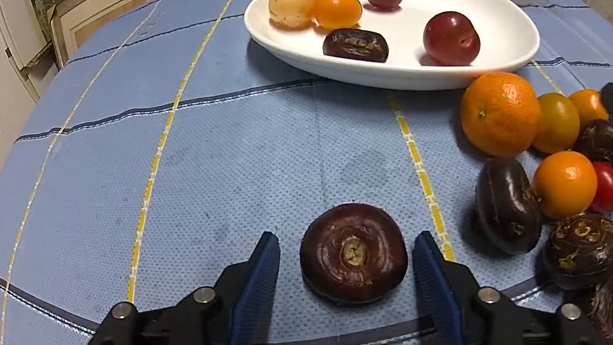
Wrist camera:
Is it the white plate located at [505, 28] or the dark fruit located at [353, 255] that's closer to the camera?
It's the dark fruit.
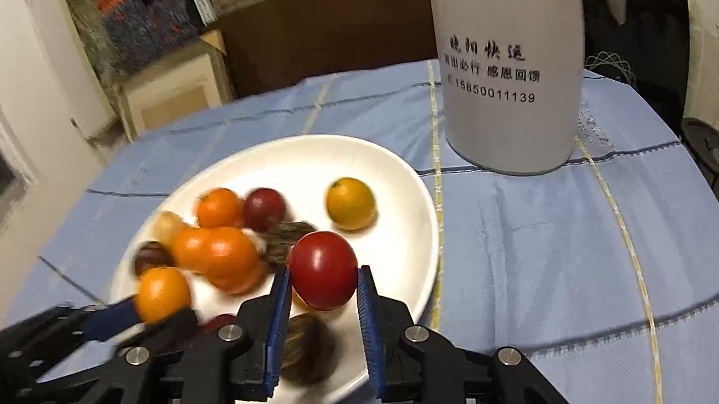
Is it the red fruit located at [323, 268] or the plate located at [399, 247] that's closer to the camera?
It's the red fruit.
